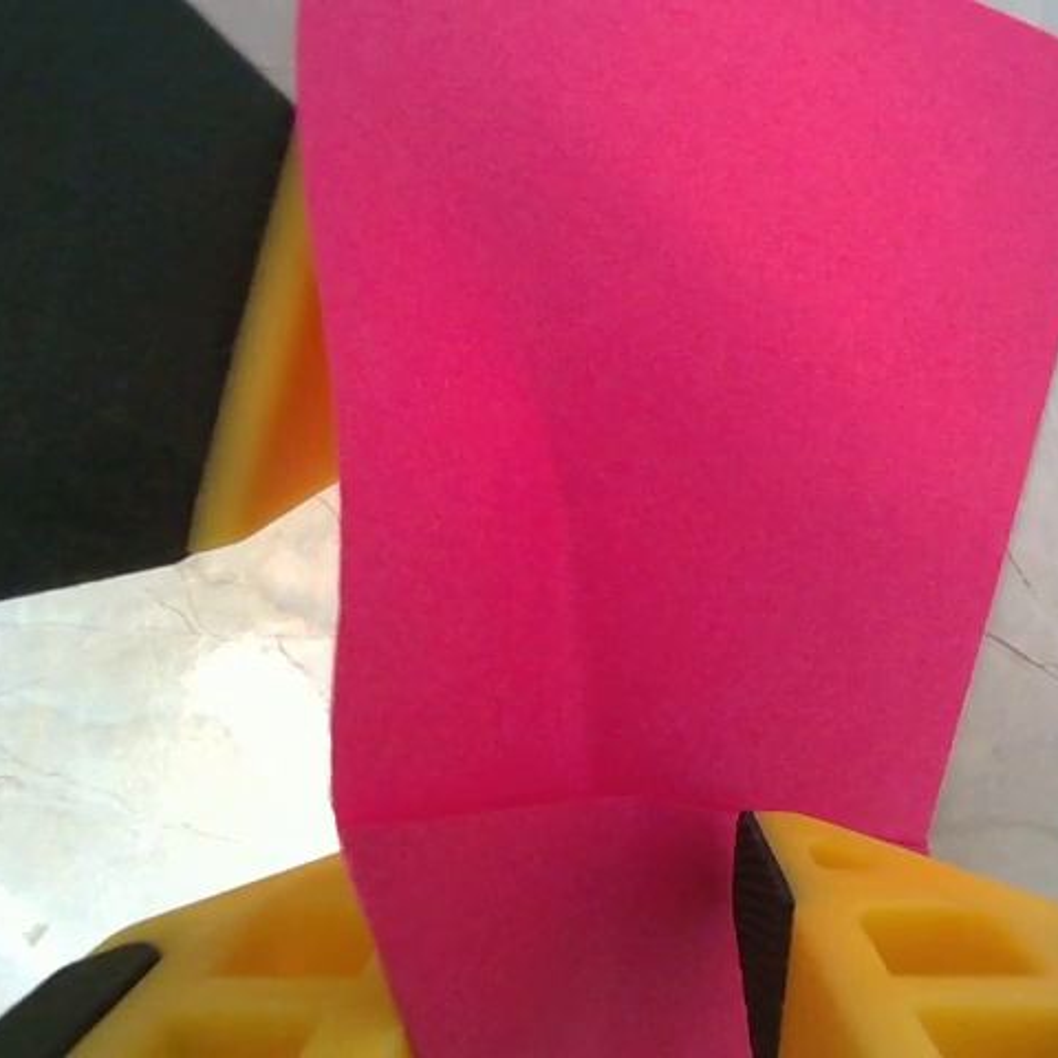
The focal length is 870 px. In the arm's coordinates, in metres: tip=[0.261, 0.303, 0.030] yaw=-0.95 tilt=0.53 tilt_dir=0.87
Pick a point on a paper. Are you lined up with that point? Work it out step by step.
Paper: pixel (697, 285)
Going straight down, the gripper lands at: (641, 820)
Gap right in the image ≈ 0.008 m
Gap up in the image ≈ 0.067 m
Image right, in the arm's axes = (cos(yaw), sin(yaw)) = (cos(-0.95), sin(-0.95)) = (0.582, -0.813)
Image up, in the arm's axes = (-sin(yaw), cos(yaw)) = (0.813, 0.582)
Move = gap right * image right + gap up * image up = 0.008 * (0.582, -0.813) + 0.067 * (0.813, 0.582) = (0.059, 0.032) m
New position = tip + move = (0.261, 0.303) + (0.059, 0.032) = (0.320, 0.335) m
Length of the move = sqrt(0.059^2 + 0.032^2) = 0.067 m
Lined up (within 0.02 m)? 0.067 >= 0.02, so no
